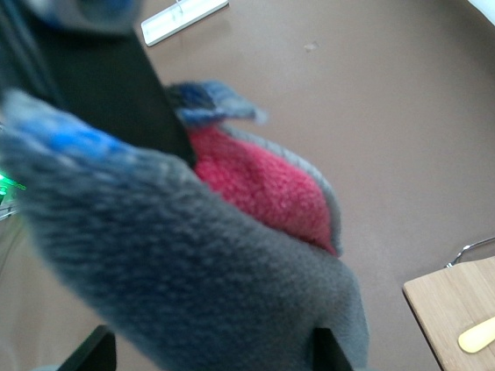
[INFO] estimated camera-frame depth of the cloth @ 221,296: 106 millimetres
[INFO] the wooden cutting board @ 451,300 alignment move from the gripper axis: right: 281 millimetres; down: 82 millimetres
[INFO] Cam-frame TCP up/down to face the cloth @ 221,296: up
